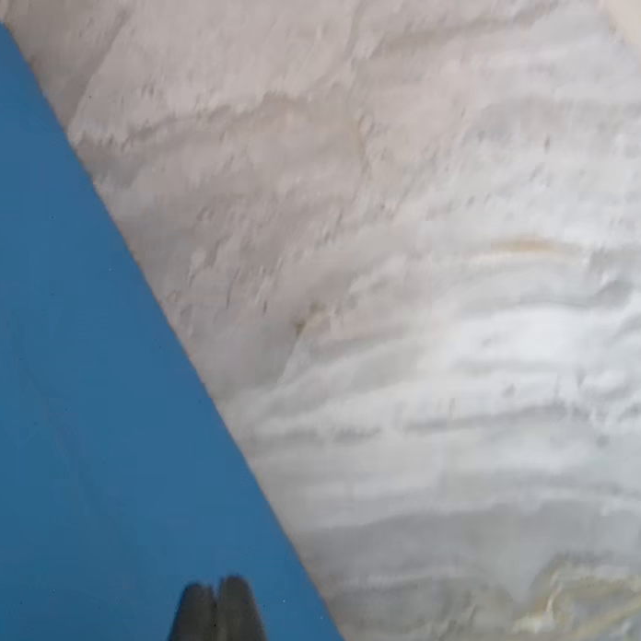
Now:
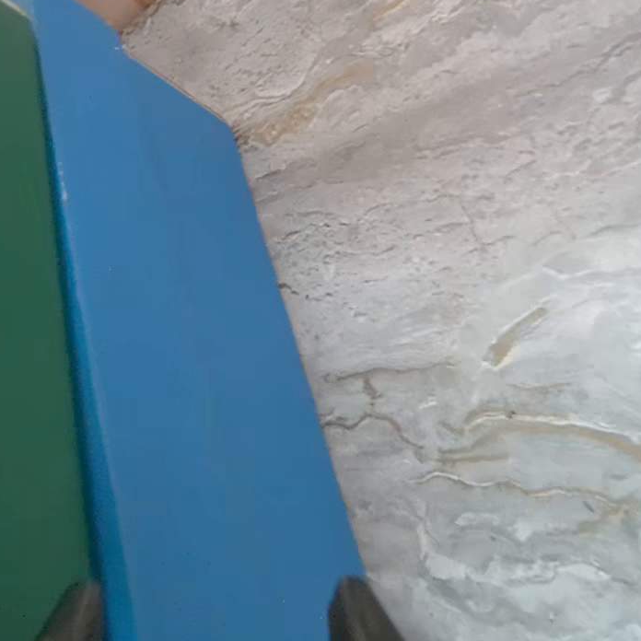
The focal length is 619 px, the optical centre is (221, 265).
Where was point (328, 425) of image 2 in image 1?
hidden
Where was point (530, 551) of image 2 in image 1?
out of view
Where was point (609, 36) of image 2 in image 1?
[201, 194]
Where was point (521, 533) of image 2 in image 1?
out of view
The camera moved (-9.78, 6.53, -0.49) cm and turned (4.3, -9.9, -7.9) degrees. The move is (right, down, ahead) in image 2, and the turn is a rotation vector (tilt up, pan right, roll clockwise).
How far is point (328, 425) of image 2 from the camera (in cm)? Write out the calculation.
Match in image 1: hidden, so can't triangulate
Estimated depth ≈ 23.4 cm
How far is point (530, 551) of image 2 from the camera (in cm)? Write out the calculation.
Match in image 1: out of view, so can't triangulate
Estimated depth ≈ 19.1 cm
